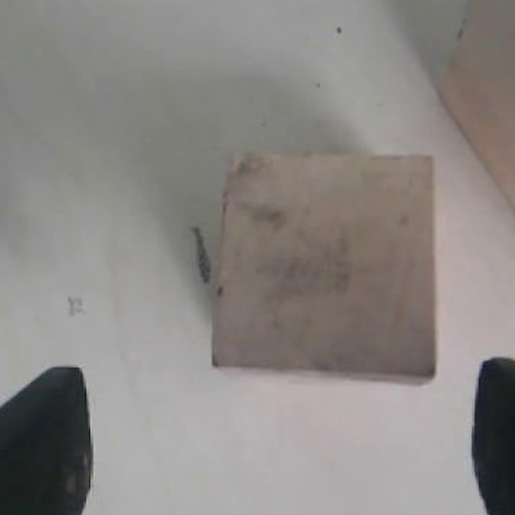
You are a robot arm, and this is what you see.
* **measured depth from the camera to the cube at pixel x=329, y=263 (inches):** 5
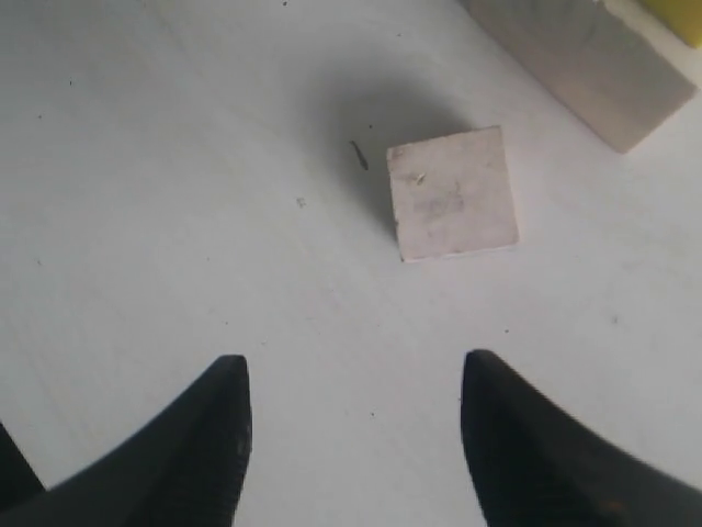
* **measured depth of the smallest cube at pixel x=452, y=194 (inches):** 7
